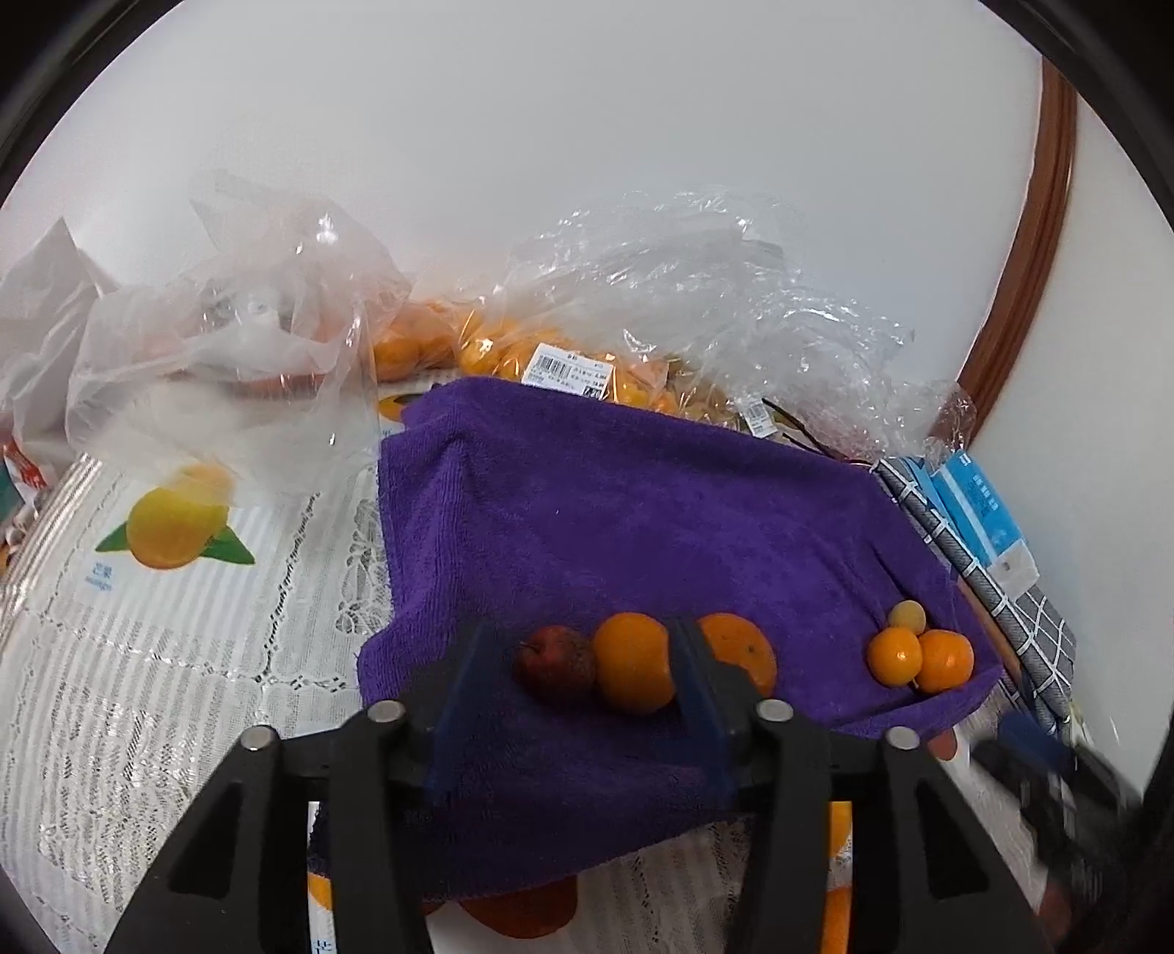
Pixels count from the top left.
Question: Comparing closeness to the camera, which of these claims is a mistake: the small red fruit at <556, 660> is nearer or the yellow-green round fruit at <907, 614> is nearer?
Answer: the yellow-green round fruit is nearer

Question: Rotate the picture so its right edge becomes the top. Is the yellow-green round fruit at <907, 614> now below or above the small red fruit at <556, 660>?
Answer: above

Question: If this scene were split into depth-ordered layers for compositing, would the layer for the small red fruit at <556, 660> sit below the layer for the yellow-green round fruit at <907, 614>?
Answer: no

